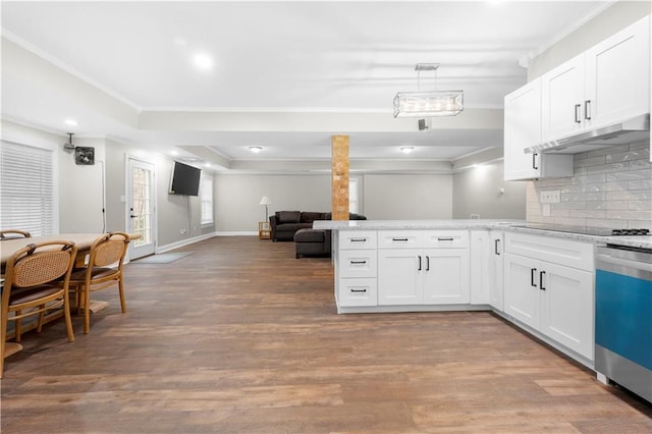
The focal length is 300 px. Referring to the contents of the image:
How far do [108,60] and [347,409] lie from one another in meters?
3.90

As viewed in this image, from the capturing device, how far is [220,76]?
3.61 meters

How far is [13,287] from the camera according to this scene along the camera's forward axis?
2273mm

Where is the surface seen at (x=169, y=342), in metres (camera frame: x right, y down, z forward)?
(-1.24, 1.00, 2.41)

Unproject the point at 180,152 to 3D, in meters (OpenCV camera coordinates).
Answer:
(-3.24, -1.44, 6.75)

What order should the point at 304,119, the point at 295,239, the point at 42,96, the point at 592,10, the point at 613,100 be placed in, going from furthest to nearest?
the point at 295,239 → the point at 304,119 → the point at 42,96 → the point at 592,10 → the point at 613,100

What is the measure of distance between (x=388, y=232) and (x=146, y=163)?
5.66 m

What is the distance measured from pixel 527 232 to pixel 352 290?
158 cm

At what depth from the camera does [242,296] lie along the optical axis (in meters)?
3.56

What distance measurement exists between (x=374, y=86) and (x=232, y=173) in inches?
294

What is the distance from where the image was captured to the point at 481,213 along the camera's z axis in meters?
8.64

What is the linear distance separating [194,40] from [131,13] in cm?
51

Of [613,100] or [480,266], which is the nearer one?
[613,100]

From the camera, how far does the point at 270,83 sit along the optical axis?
3791 millimetres

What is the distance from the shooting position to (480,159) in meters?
8.38

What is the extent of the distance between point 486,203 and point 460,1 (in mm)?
7108

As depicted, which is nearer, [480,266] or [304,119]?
[480,266]

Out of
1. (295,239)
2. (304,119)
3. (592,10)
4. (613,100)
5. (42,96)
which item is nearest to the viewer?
(613,100)

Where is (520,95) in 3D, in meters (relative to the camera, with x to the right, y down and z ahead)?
(1.83, -1.15, 2.86)

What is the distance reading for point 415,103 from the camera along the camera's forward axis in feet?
9.70

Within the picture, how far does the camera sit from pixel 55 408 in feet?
5.34

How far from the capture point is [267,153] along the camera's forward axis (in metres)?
8.84

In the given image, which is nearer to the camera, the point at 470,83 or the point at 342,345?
the point at 342,345
